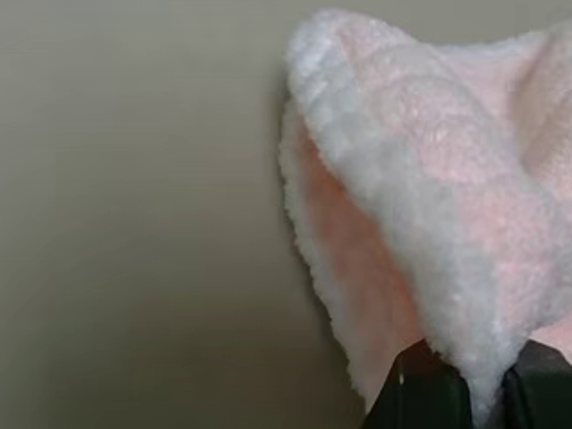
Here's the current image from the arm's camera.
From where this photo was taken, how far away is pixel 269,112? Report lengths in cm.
16.8
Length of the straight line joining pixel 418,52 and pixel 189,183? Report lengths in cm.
5.3
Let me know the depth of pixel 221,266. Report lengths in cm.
14.0
